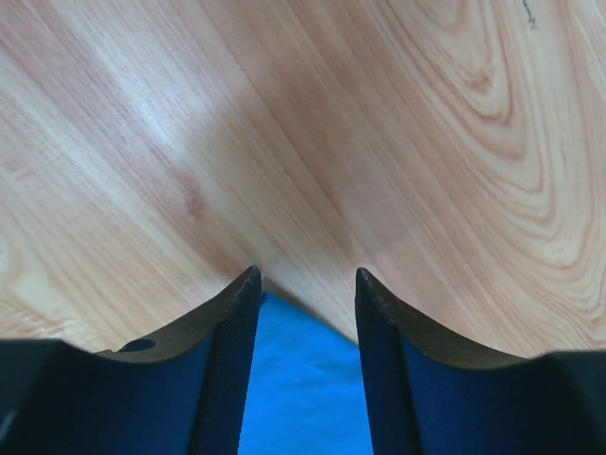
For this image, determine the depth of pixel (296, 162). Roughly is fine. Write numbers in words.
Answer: Fourteen centimetres
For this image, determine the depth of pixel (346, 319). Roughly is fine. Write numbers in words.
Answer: Seventeen centimetres
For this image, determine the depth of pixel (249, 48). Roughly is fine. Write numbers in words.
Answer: Twelve centimetres
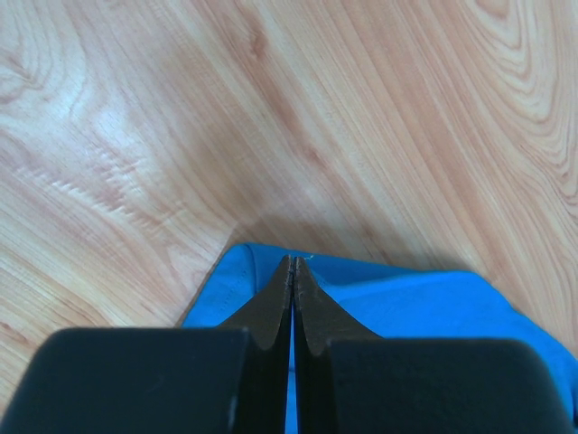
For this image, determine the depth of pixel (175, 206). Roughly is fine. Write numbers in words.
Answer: Seventeen centimetres
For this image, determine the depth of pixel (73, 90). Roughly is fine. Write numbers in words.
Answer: Fourteen centimetres
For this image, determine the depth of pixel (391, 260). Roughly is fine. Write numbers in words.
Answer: Twenty-one centimetres
